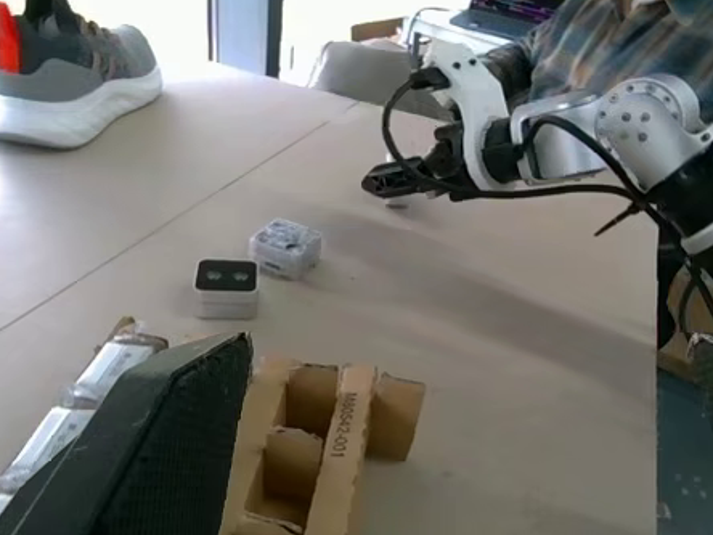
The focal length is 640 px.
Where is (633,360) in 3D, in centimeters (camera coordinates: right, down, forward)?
(18.9, 6.3, 41.4)

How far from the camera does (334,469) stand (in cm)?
26.4

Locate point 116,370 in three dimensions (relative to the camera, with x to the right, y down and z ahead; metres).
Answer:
(-0.107, 0.047, 0.294)

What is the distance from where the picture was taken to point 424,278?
0.476 meters

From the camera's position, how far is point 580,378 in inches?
15.43

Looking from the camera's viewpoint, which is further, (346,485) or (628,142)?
(628,142)

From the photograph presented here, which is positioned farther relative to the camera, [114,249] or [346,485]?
[114,249]

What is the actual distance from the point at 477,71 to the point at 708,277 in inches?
8.05

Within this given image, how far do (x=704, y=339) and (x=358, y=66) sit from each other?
0.952 m

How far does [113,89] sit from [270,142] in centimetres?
15.1

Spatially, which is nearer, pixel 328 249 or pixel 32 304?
pixel 32 304

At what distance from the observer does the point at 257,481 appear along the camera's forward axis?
0.267 metres

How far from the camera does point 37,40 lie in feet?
1.796

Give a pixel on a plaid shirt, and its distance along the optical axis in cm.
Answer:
(683,18), 98.3 cm

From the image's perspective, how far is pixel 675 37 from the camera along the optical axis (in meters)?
0.988

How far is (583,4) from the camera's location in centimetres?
118.9

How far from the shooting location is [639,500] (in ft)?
1.026

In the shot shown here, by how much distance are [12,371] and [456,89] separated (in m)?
0.315
